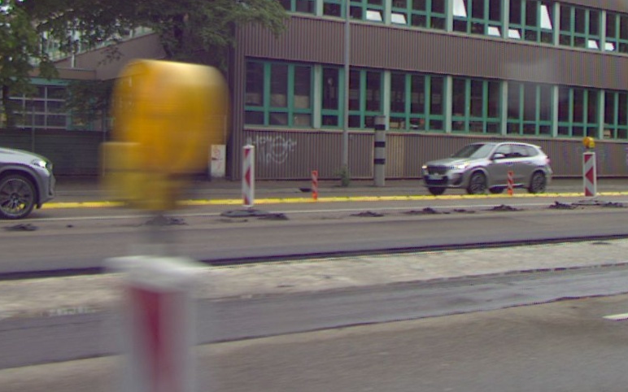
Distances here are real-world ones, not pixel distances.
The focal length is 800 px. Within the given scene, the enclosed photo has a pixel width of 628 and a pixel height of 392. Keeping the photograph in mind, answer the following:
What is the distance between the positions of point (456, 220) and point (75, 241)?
651cm

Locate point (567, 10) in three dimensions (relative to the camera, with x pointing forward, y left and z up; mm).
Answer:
(41268, -12488, 8942)

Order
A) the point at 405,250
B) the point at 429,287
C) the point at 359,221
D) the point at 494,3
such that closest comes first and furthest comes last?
the point at 429,287
the point at 405,250
the point at 359,221
the point at 494,3

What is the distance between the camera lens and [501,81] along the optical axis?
38.6 meters

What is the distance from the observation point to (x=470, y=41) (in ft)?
122

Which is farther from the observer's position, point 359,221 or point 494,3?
point 494,3

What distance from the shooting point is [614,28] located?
4366cm

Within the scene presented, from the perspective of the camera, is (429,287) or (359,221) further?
(359,221)

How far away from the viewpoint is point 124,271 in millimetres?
7833

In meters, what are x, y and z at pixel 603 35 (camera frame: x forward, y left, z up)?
(43.33, -14.85, 8.09)

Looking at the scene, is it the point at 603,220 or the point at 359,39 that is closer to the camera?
the point at 603,220

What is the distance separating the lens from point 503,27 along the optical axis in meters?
38.6

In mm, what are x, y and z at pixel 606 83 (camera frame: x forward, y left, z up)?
(43308, -14947, 5681)

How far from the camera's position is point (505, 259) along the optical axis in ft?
32.2

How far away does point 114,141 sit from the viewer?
27.3 m

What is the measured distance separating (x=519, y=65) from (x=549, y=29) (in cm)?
286

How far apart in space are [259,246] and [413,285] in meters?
2.52

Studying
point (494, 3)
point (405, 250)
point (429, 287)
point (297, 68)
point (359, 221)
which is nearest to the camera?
point (429, 287)

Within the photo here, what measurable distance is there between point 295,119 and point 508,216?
18.5 metres

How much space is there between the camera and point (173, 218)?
11269 millimetres

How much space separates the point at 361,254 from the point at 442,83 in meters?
27.8

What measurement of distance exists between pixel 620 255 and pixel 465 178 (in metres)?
14.2

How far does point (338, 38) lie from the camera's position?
107 ft
